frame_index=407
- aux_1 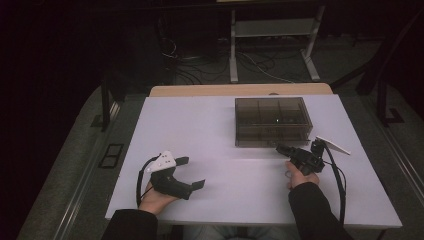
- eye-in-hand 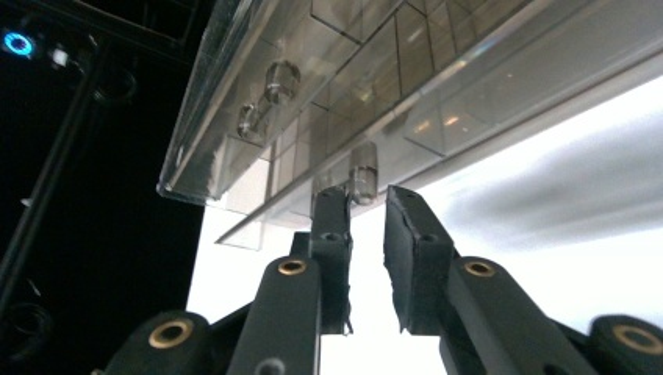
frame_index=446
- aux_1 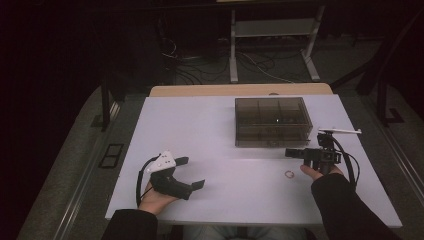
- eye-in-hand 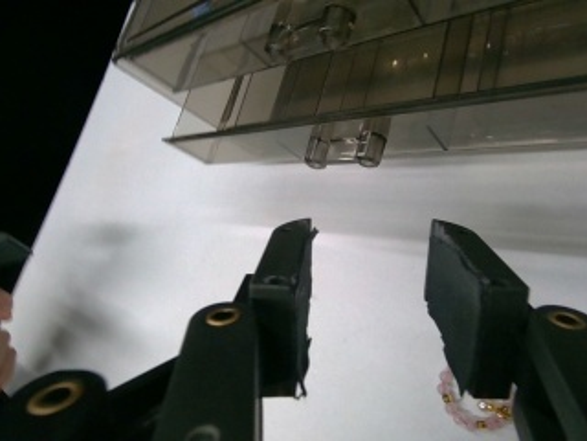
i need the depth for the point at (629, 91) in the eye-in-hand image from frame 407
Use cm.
Approx. 10.2 centimetres
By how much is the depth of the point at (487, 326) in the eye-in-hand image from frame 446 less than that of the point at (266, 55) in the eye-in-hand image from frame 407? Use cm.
4.2 centimetres
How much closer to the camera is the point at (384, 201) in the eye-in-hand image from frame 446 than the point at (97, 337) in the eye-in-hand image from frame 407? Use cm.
78.8 centimetres
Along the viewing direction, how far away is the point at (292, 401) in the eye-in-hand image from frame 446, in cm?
Approx. 20.0 centimetres
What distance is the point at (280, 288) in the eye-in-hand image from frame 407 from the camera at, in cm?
Approx. 6.1 centimetres
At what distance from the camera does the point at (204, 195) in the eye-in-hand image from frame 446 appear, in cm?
Approx. 31.4 centimetres
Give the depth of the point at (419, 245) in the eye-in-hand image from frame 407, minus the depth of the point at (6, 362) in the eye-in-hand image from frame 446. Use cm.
-28.7 centimetres
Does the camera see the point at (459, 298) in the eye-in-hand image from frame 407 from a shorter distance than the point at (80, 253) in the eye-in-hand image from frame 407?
Yes
